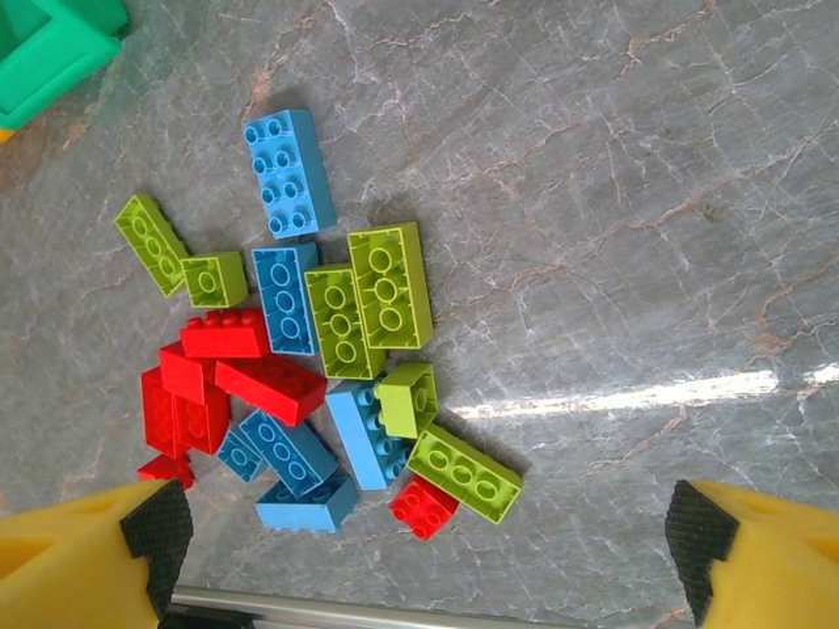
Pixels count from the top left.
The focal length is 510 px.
- Taking the chunky red block located at column 421, row 505 as reference, does the blue brick located at column 295, row 452 lie to the right or left of it in the picture?
- Left
- Horizontally, relative to the blue lego located at column 286, row 163, is the chunky red block located at column 421, row 505 left or right in the picture?
- Right
- From this view, does the chunky red block located at column 421, row 505 appear wider than 2 inches? Reply YES or NO.
- NO
- Which vertical direction in the image is the blue lego located at column 286, row 163 from the chunky red block located at column 421, row 505? Answer up or down.
- Up
- Is the blue lego located at column 286, row 163 too big across to fit between gripper fingers set to 0.7 inches? Reply YES or NO.
- YES
- To get to the blue brick located at column 295, row 452, does the blue lego located at column 286, row 163 need to travel up or down in the frame?
- Down
